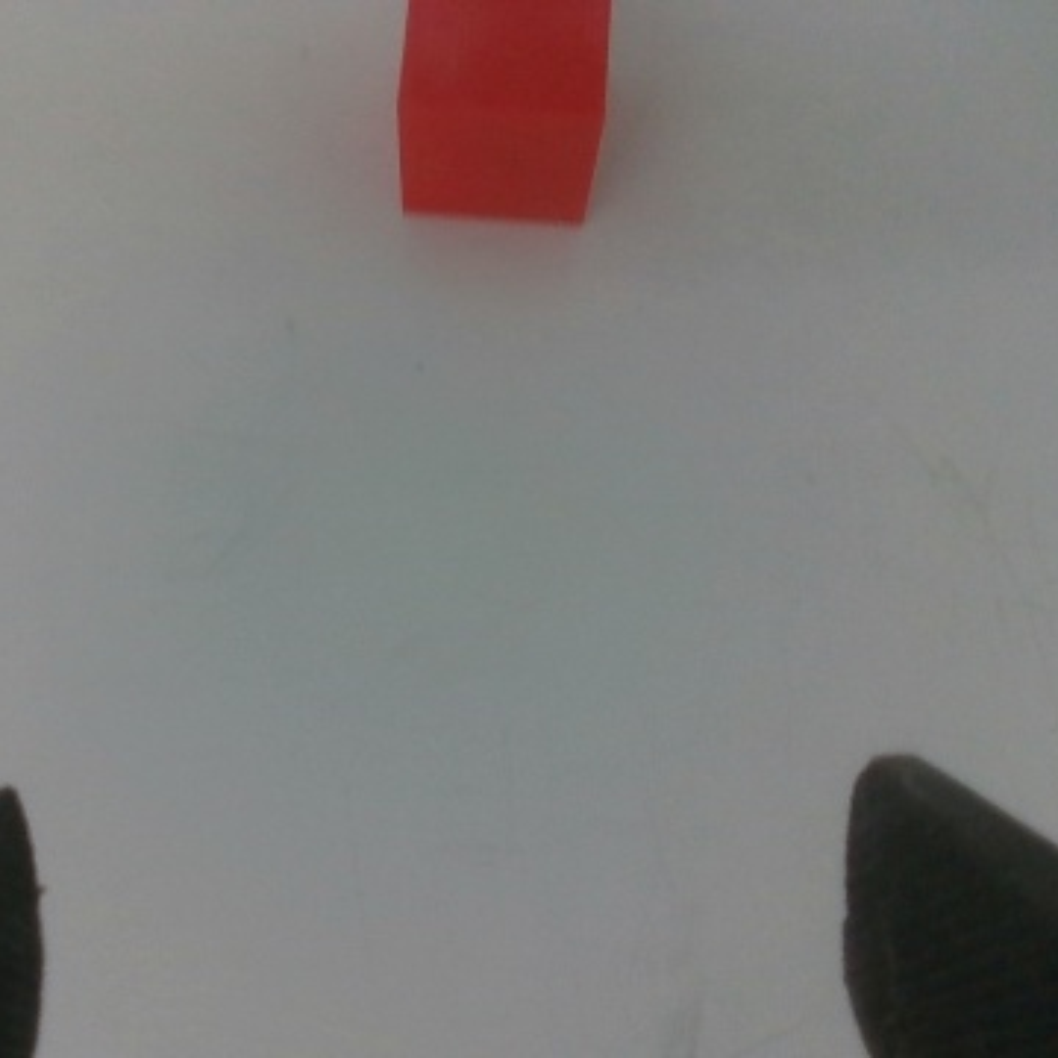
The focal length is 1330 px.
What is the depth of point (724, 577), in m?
0.337
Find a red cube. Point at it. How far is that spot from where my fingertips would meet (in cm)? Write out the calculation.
Where the fingertips would meet: pixel (455, 876), depth: about 11.9 cm
Red cube: pixel (498, 107), depth: about 32.4 cm
Ahead = object depth - fingertip depth = 32.4 - 11.9 = 20.5 cm
Right of the fingertips: about 1.7 cm
Down from the fingertips: about -13.4 cm
Straight-line distance = sqrt(ahead^2 + right^2 + down^2) = sqrt(20.5^2 + 1.7^2 + (-13.4)^2) = 24.5 cm
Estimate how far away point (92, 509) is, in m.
0.346
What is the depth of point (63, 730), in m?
0.328
